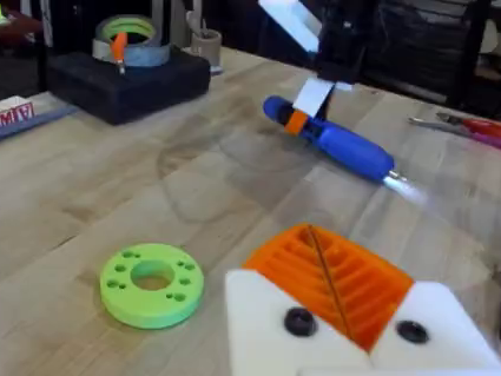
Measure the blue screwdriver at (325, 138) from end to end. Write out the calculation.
Actual size ≈ 21.8 cm
Endpoints: (263, 107), (402, 177)
Size in the image = sqrt((402 - 263)^2 + (177 - 107)^2) = 156 px
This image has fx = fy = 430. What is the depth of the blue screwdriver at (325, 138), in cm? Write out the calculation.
Depth = focal length * actual size / size in the image = 430 * 21.8 / 156 = 60.1 cm
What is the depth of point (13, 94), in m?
2.649
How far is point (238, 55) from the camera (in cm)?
99.5
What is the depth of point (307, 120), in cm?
57.7
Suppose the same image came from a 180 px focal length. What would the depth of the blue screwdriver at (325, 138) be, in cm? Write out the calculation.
Depth = focal length * actual size / size in the image = 180 * 21.8 / 156 = 25.2 cm
